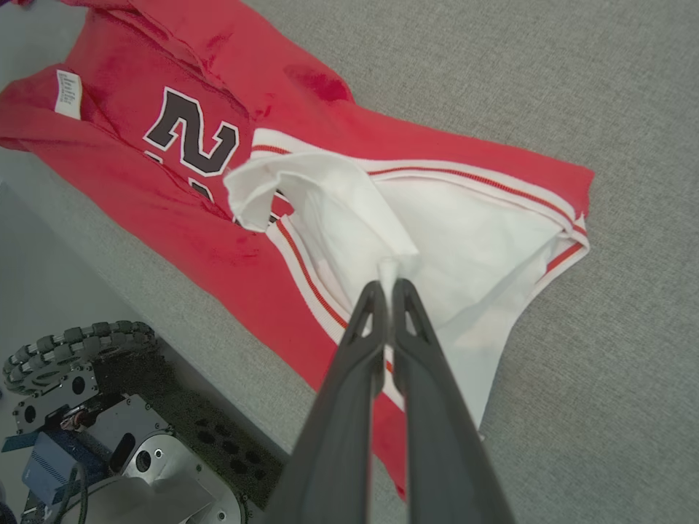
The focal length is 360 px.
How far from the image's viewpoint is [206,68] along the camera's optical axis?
0.234 metres

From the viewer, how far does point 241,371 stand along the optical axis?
0.778 feet

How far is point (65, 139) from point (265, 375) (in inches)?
8.81

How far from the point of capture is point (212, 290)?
0.774 ft

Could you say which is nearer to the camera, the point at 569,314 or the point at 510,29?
the point at 569,314

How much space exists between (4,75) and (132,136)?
202mm

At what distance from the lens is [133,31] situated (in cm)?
27.8

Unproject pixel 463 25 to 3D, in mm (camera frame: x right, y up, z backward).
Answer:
(69, 143, -209)

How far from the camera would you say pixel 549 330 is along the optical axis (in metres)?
0.173

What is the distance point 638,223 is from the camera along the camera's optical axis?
16.8 centimetres

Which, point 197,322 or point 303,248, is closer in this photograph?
point 303,248

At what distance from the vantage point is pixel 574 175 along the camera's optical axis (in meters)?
0.176

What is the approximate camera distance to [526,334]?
0.580 feet

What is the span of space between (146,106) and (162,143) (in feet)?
0.117

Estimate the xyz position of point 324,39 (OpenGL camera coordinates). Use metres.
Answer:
(-0.016, 0.145, -0.233)

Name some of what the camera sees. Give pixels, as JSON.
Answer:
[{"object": "white fabric", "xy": [390, 266]}, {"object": "wheel", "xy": [76, 350]}]

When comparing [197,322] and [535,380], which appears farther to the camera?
[197,322]

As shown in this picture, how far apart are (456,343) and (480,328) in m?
0.015
